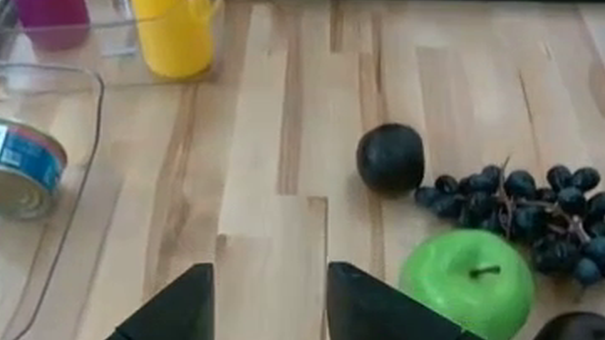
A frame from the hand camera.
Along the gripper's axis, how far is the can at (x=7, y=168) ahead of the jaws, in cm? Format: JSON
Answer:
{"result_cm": 27.5}
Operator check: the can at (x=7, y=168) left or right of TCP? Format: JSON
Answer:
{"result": "left"}
